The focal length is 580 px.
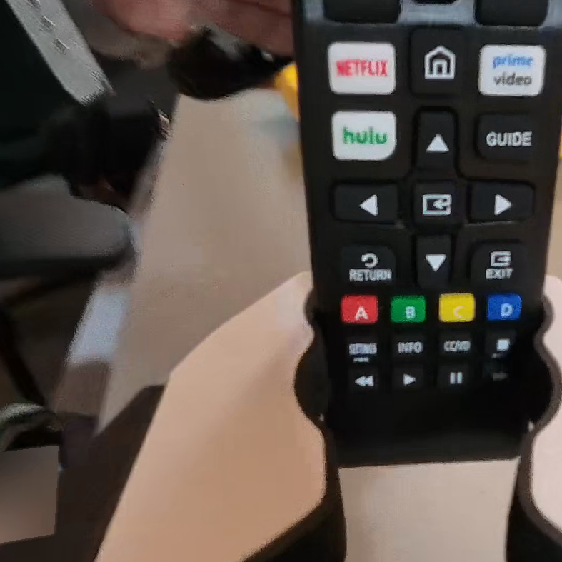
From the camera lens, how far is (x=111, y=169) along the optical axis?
113.4 cm

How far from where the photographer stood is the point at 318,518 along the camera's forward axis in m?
0.072

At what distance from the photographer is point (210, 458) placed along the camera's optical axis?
3.30 inches

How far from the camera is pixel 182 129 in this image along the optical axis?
1.962ft

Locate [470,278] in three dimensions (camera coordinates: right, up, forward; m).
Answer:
(0.035, 0.001, 0.100)

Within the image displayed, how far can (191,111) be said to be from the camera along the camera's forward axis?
643 millimetres

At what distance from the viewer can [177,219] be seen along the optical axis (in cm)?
45.4

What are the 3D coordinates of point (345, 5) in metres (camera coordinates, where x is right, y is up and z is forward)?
(0.011, 0.041, 0.088)

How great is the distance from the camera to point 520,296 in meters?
0.101

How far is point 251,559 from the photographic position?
0.224ft

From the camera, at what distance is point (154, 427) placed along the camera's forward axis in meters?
0.091
